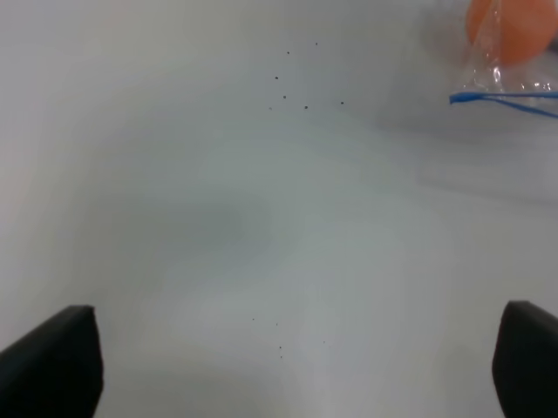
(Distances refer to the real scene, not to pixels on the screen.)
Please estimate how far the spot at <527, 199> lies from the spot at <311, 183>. Roughly 16.8cm in a straight line.
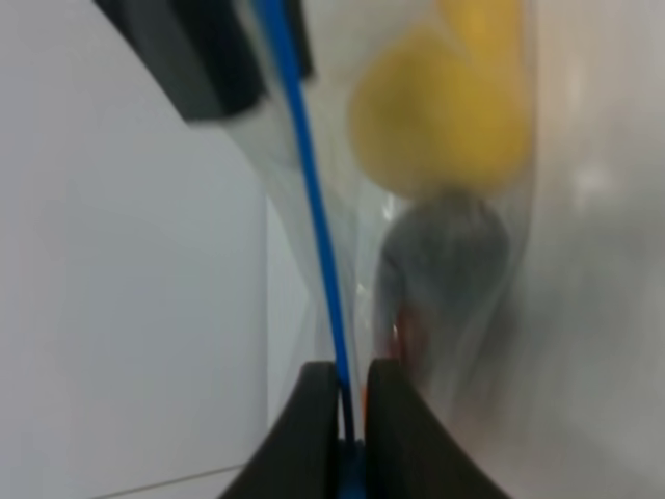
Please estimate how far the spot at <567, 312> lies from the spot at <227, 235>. Roughly 38.7cm in a straight line.
